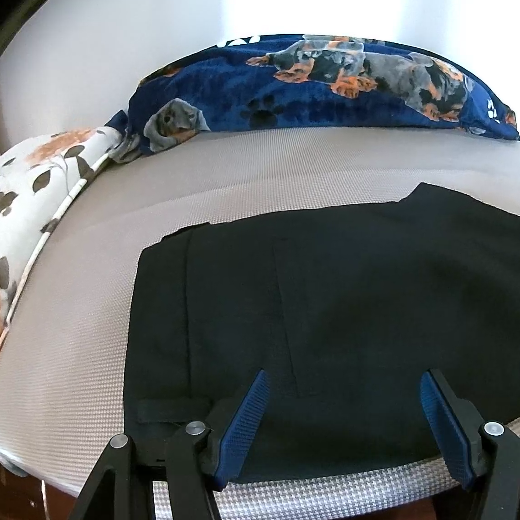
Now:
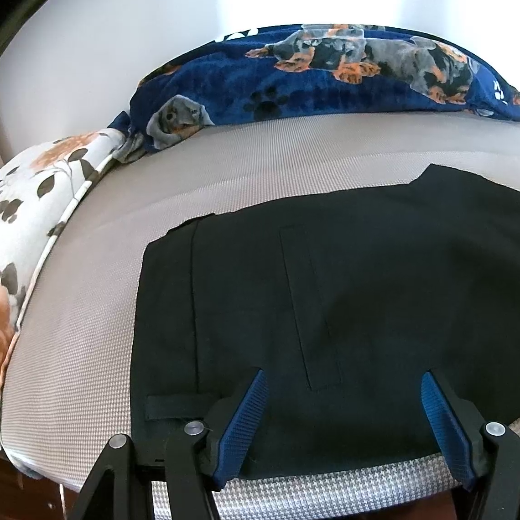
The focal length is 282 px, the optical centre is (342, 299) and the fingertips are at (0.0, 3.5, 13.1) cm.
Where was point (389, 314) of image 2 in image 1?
[376, 327]
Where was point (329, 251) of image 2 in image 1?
[319, 264]
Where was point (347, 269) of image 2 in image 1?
[337, 283]
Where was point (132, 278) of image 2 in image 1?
[124, 281]
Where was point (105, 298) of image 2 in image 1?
[96, 299]
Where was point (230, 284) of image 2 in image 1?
[223, 293]
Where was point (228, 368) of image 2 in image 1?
[219, 374]
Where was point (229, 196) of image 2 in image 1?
[223, 204]
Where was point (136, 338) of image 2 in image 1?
[130, 341]
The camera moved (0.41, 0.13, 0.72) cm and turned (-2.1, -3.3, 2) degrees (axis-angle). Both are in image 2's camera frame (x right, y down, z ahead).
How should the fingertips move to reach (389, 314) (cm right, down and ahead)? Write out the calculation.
In image 1: (376, 327)
Lens distortion: small
Without the rotation = (376, 327) rotated by (2.1, 3.3, -2) degrees = (393, 315)
Shift in x = 393 - 389 = 4 px, too small to triangulate
Depth by eye: about 16.4 cm
Right of the camera = (x - centre x) * depth / focal length = (389 - 342) * 16.4 / 282 = 2.7 cm
Down from the camera = (y - centre y) * depth / focal length = (314 - 299) * 16.4 / 282 = 0.9 cm
Offset = (right, down, depth) - fingertips = (2.7, 0.9, 16.4) - (0.0, 3.5, 13.1) = (2.7, -2.6, 3.3) cm
Between the fingers? no
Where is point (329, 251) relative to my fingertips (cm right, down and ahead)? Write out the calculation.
In image 1: (319, 264)
Lens distortion: small
Without the rotation = (319, 264) rotated by (2.1, 3.3, -2) degrees = (334, 254)
Shift in x = 334 - 329 = 5 px, too small to triangulate
Depth by eye: about 18.4 cm
Right of the camera = (x - centre x) * depth / focal length = (329 - 342) * 18.4 / 282 = -0.8 cm
Down from the camera = (y - centre y) * depth / focal length = (251 - 299) * 18.4 / 282 = -3.1 cm
Offset = (right, down, depth) - fingertips = (-0.8, -3.1, 18.4) - (0.0, 3.5, 13.1) = (-0.8, -6.6, 5.3) cm
Between the fingers? no
